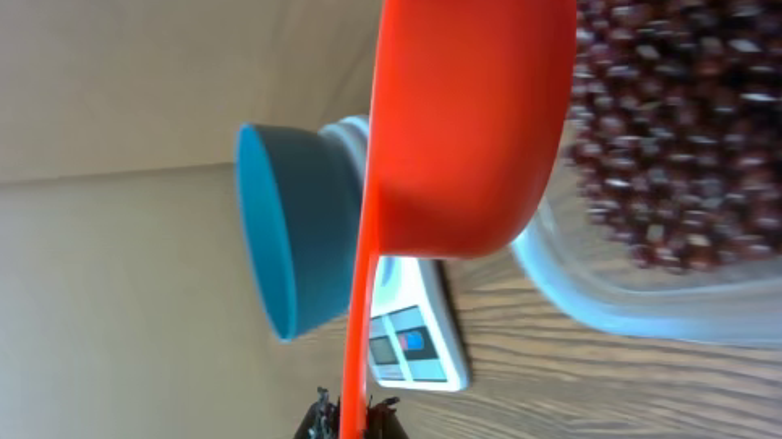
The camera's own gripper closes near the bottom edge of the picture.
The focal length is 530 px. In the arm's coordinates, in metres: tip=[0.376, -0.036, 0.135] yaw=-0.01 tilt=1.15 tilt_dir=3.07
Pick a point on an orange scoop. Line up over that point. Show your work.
Orange scoop: at (475, 49)
Going straight down, the gripper lands at: (653, 341)
Gap right in the image ≈ -0.008 m
Gap up in the image ≈ 0.065 m
Image right, in the arm's axes = (cos(yaw), sin(yaw)) = (cos(-0.01), sin(-0.01)) = (1.000, -0.010)
Image up, in the arm's axes = (-sin(yaw), cos(yaw)) = (0.010, 1.000)
Move = gap right * image right + gap up * image up = -0.008 * (1.000, -0.010) + 0.065 * (0.010, 1.000) = (-0.007, 0.065) m
Goal = tip + move = (0.376, -0.036) + (-0.007, 0.065) = (0.369, 0.029) m
Distance to move = sqrt((-0.007)^2 + 0.065^2) = 0.065 m
Already lined up (within 0.02 m)? 0.065 >= 0.02, so no
